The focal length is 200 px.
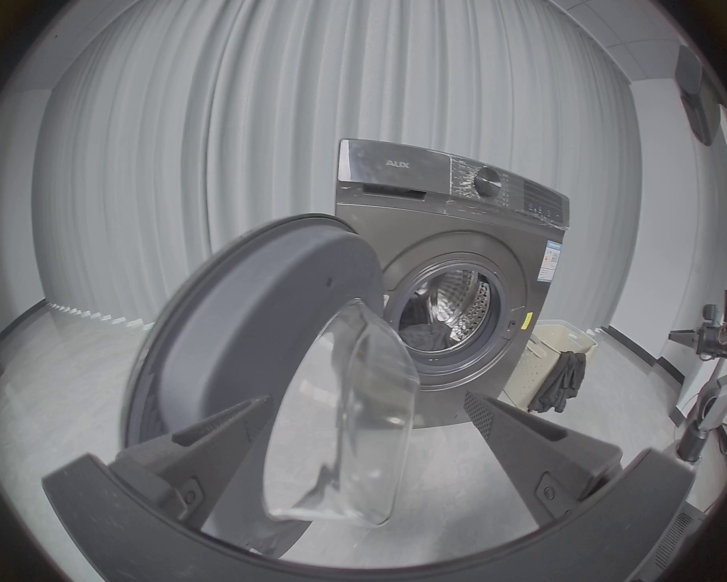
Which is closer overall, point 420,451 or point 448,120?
point 420,451

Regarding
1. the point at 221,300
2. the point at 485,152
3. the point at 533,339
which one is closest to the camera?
the point at 221,300

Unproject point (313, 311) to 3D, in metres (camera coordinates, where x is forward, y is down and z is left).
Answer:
(0.146, 0.015, 0.037)

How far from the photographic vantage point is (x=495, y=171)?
35.5 cm

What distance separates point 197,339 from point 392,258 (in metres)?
0.381

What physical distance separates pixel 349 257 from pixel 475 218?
0.339 metres

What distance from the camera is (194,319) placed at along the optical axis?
0.079 meters

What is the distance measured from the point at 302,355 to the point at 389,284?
0.331 meters

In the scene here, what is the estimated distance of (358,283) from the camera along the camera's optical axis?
9.11 inches

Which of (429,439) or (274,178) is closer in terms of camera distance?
(429,439)

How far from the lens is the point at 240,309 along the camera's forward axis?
89 mm

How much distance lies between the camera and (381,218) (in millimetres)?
386

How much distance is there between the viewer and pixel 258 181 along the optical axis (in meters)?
0.792

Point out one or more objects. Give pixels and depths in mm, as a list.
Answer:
- laundry basket [537, 352]: 650 mm
- dark garment [424, 336]: 698 mm
- washing machine [459, 228]: 395 mm
- drum [468, 301]: 679 mm

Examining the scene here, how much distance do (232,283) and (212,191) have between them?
1001 millimetres

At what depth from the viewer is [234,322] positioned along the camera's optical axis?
0.085 meters

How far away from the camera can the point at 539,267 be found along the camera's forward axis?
0.434 meters

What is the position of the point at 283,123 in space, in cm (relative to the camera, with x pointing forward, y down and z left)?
(68.9, -71.8, 34.4)
